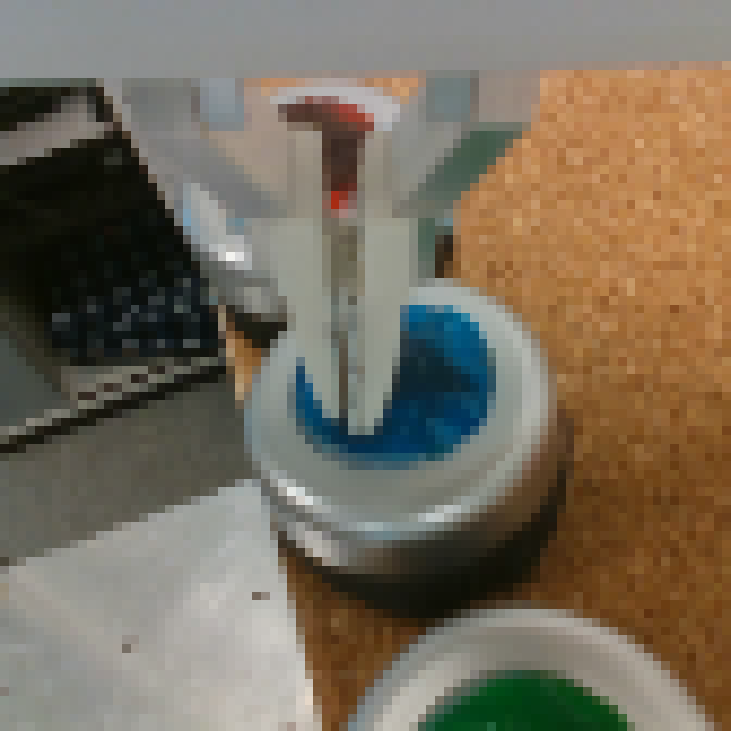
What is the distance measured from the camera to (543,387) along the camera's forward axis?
18.2 centimetres

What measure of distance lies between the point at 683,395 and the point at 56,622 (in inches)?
23.45

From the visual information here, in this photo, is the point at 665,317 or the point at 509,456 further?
the point at 665,317

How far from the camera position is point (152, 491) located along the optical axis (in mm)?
1765

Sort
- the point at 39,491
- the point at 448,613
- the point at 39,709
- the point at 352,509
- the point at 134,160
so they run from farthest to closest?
the point at 39,491, the point at 134,160, the point at 39,709, the point at 448,613, the point at 352,509

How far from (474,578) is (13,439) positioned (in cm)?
184.4

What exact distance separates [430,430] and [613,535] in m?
0.056

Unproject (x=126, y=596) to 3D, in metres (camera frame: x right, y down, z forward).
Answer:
(-0.186, 0.173, 0.691)

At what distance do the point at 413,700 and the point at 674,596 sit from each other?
0.067 metres

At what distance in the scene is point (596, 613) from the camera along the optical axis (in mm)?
192

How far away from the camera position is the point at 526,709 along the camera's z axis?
146 mm

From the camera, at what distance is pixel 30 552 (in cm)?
175.1

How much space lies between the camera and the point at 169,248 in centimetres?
187.6

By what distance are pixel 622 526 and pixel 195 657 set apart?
1.701ft

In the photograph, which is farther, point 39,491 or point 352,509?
point 39,491

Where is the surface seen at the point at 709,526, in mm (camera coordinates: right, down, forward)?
(72, 34, 198)

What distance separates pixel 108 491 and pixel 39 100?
73.1 cm

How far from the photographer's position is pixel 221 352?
1896 mm

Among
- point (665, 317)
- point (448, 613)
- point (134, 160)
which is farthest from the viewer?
point (134, 160)

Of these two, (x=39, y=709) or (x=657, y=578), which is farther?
(x=39, y=709)

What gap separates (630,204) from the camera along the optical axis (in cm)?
25.0

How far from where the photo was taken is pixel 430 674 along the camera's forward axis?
0.156m

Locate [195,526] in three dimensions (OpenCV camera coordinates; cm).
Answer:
(-13.8, 12.4, 71.2)
